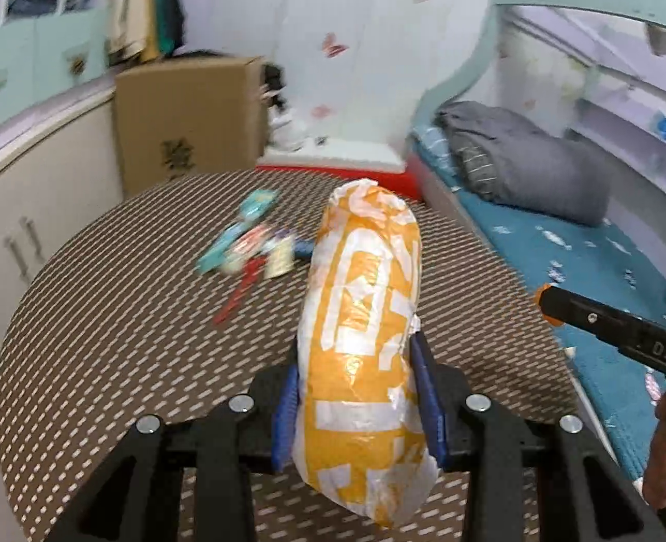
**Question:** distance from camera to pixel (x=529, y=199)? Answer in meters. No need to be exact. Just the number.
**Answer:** 1.12

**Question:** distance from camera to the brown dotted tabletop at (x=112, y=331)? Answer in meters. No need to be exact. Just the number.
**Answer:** 0.22

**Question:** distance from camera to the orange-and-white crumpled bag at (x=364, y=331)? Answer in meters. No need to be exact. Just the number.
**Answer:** 0.10

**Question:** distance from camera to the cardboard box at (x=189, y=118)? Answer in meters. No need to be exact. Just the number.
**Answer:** 0.78

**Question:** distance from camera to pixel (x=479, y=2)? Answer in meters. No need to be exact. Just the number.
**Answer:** 1.08

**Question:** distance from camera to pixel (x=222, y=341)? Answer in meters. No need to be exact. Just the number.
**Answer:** 0.23

